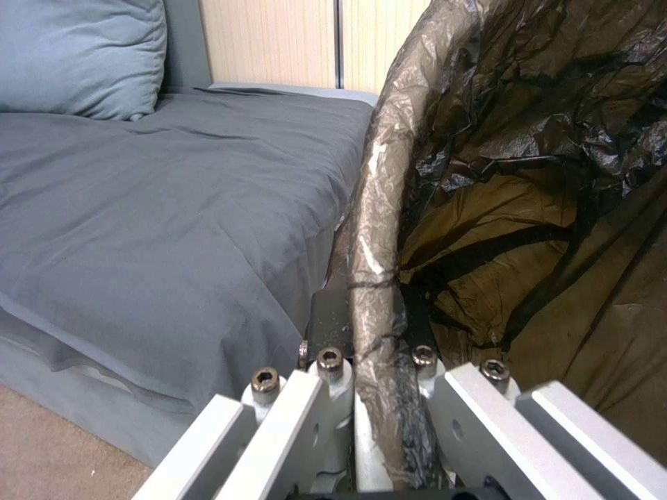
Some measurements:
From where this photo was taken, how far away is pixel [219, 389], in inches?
13.5
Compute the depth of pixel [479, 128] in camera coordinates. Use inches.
6.3
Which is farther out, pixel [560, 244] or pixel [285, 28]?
pixel [285, 28]
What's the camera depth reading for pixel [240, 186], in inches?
20.6
